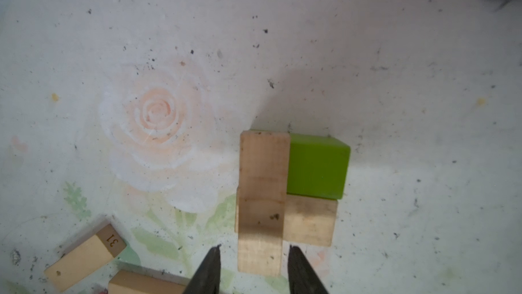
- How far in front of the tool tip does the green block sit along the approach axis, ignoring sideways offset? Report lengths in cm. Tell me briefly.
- 3.1 cm.
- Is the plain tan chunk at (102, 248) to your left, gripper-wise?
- Yep
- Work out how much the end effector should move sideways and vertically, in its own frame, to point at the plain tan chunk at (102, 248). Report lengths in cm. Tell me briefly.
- Shift 12.4 cm left and 5.4 cm down.
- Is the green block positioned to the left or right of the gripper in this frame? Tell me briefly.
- Right for the green block.
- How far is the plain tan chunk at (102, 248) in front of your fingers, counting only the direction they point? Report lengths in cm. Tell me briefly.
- Around 4.7 cm forward.
